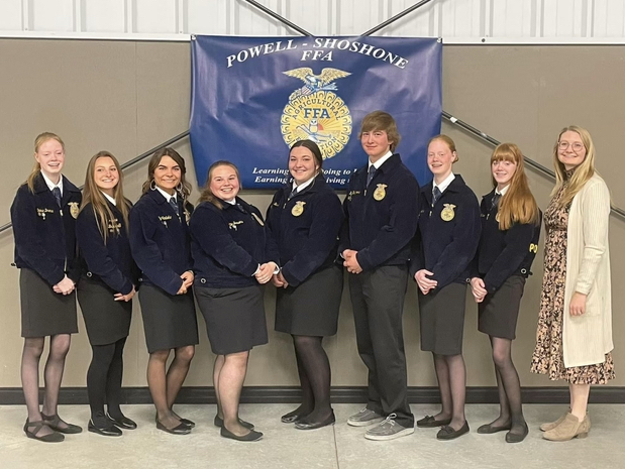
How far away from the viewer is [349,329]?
168 inches

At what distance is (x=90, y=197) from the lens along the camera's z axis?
3.56 m

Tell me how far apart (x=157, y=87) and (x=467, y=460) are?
8.75ft

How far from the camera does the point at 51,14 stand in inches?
163

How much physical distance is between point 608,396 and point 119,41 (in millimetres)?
3575

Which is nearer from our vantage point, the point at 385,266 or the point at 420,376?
the point at 385,266

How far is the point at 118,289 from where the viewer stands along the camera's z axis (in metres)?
3.55

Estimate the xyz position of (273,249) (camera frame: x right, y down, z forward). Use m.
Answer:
(-0.21, 0.08, 3.76)

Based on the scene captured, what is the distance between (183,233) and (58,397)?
3.77 ft

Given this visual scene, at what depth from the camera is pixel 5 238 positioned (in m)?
4.19

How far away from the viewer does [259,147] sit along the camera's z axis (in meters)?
4.15

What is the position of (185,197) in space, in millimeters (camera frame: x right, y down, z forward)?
(-672, -197, 3768)

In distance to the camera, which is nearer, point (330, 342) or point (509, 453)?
point (509, 453)

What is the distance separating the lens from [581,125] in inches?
166

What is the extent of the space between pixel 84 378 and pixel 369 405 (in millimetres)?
1701

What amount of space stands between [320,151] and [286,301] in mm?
875

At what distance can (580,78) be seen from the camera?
13.8 feet

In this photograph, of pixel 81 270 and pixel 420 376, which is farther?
pixel 420 376

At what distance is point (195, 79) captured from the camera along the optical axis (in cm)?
412

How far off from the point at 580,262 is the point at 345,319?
4.59 feet

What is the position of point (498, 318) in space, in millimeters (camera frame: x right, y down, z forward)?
(938, 423, 3599)
